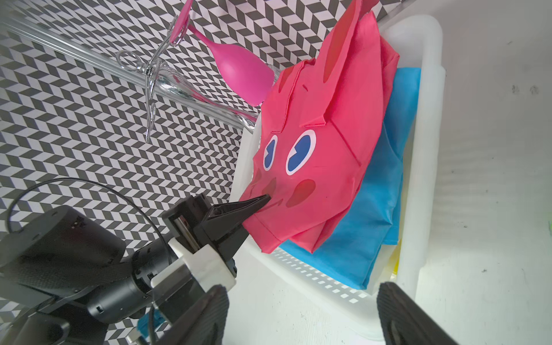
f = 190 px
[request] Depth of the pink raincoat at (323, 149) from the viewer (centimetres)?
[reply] around 17.1 centimetres
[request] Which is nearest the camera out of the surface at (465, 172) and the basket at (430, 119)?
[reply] the basket at (430, 119)
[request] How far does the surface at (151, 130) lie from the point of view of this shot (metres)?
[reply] around 0.648 metres
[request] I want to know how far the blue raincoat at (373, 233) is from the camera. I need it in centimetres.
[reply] around 18.4 centimetres
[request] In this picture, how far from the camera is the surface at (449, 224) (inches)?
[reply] around 7.9 inches
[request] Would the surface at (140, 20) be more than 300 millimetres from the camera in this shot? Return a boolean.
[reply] true
